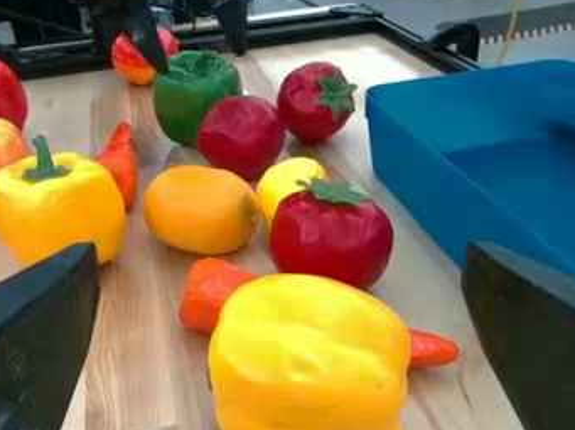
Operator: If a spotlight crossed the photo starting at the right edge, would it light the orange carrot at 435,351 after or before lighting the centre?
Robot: before
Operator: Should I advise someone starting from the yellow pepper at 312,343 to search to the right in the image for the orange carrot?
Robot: yes
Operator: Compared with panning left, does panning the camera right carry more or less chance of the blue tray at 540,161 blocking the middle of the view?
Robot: more
